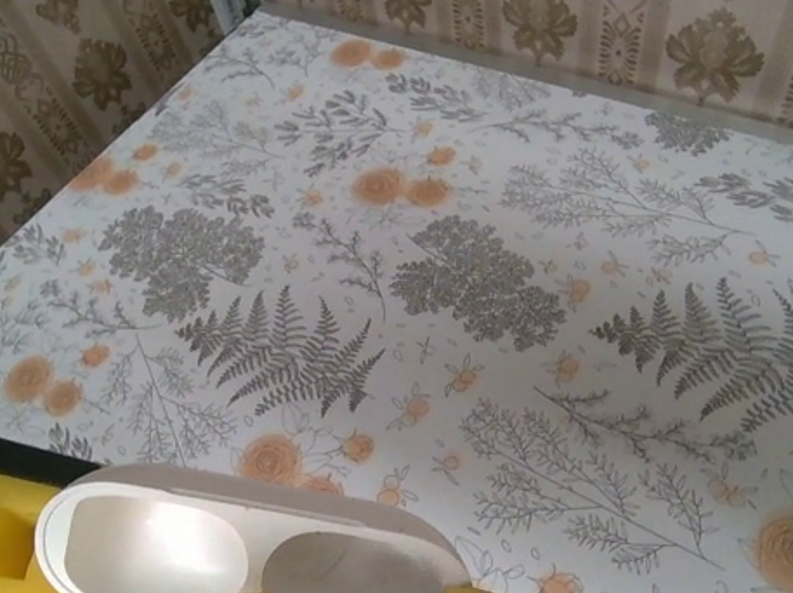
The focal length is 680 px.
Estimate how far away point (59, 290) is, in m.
0.553
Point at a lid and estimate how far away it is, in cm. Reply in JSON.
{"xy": [139, 540], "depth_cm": 9.1}
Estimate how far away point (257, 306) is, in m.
0.496
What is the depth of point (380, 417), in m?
0.425
